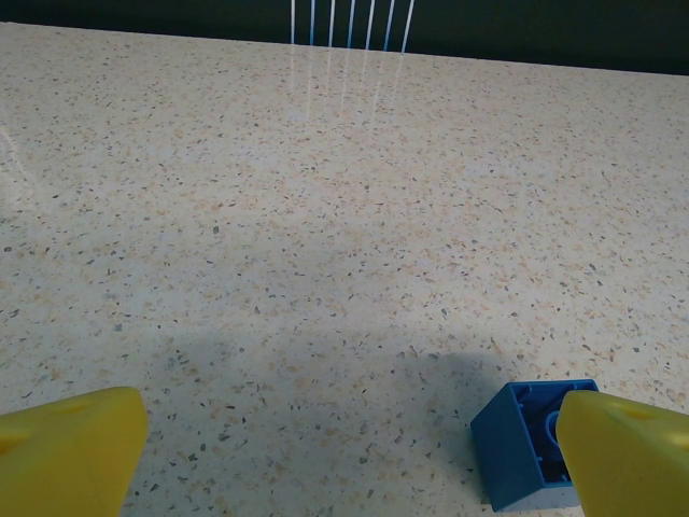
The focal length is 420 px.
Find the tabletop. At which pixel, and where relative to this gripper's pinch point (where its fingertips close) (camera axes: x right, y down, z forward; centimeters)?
(323, 215), offset (-1.3, -5.8, 14.9)

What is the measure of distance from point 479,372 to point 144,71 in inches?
13.01

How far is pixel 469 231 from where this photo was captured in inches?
9.69

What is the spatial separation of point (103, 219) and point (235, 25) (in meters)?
0.268

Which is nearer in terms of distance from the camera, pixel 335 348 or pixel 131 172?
pixel 335 348

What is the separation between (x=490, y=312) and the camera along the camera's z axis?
0.208 meters

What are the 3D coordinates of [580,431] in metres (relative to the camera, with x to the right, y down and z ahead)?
(0.048, 0.035, 0.085)

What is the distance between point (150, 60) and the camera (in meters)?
0.343

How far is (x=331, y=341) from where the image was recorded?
0.620ft

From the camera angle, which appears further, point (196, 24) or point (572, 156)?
point (196, 24)

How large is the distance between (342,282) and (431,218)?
2.92 inches

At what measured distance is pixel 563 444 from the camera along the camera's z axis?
91 millimetres

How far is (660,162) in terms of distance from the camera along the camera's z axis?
319 millimetres

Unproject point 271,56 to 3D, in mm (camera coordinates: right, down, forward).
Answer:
(-64, -179, 370)

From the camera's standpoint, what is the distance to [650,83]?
41.6cm

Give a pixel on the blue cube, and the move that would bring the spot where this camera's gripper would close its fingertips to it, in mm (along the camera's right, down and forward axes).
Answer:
(528, 442), offset (53, 21, 31)

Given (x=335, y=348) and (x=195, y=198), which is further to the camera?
(x=195, y=198)

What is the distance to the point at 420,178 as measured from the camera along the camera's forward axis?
0.900 ft

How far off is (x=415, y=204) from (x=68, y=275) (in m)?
0.189
